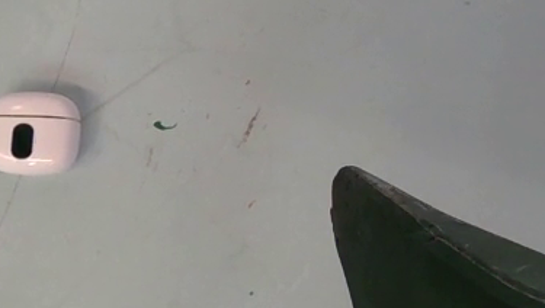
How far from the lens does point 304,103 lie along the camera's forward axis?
33.8 centimetres

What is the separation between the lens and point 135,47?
1.127 ft

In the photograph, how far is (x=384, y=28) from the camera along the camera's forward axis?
0.344 metres

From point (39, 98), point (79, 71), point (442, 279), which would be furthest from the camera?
point (79, 71)

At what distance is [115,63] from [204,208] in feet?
0.313

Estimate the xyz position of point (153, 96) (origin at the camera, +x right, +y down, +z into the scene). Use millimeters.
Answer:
(-66, -31, 339)

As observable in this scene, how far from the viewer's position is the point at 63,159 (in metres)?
0.315

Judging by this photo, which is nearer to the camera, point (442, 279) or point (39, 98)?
point (442, 279)

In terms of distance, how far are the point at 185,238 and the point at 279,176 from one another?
0.193ft

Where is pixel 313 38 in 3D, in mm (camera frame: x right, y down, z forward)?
(20, -62, 343)

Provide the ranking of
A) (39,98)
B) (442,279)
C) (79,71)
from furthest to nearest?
(79,71) → (39,98) → (442,279)

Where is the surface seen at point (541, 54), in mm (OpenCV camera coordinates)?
(131, -51, 341)

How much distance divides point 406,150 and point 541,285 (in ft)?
0.820

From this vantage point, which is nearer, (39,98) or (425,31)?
(39,98)

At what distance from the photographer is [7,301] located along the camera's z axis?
323mm

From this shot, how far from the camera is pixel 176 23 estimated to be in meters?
0.346

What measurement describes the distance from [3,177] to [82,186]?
4.7 cm

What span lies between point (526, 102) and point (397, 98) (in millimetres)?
61

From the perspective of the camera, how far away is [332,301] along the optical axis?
1.061 feet

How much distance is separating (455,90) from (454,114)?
1.2 cm

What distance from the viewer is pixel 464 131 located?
0.336 meters

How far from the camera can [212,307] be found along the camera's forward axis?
323 mm
